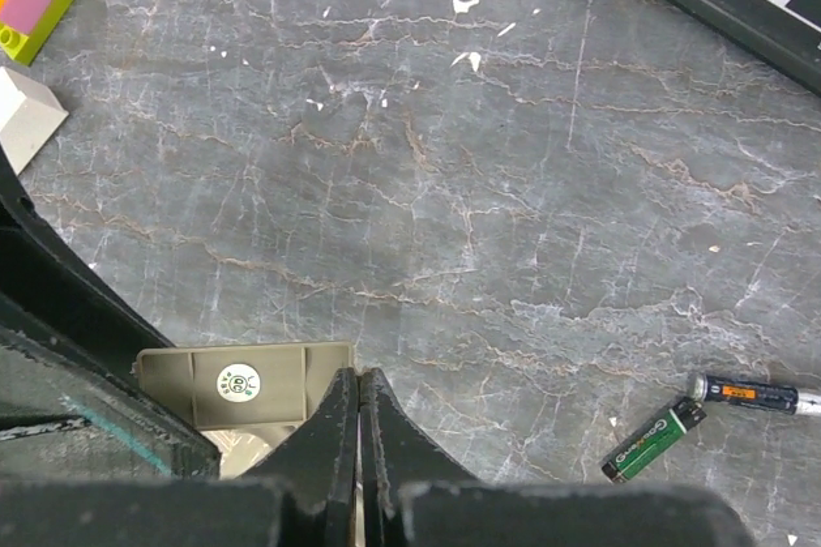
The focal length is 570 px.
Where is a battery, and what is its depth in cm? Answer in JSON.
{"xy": [675, 421], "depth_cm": 20.7}
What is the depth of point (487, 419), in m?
0.24
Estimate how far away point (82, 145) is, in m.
0.30
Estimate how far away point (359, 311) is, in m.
0.26
